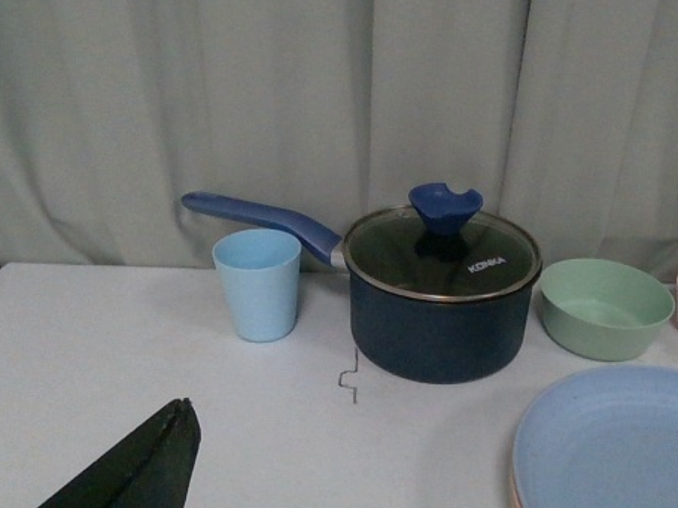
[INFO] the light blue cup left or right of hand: left
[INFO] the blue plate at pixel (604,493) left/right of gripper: right
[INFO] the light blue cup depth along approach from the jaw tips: 360 millimetres
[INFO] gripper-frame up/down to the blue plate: down 247 millimetres
